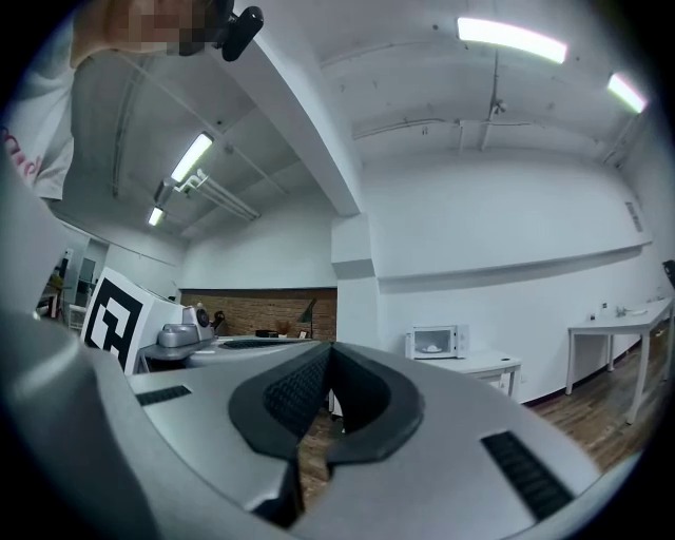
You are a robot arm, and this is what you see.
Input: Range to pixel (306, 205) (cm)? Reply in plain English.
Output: Looks like 227 cm.
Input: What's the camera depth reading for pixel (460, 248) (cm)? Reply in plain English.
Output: The camera is 127 cm from pixel (460, 248).
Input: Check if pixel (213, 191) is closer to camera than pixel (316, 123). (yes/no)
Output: No
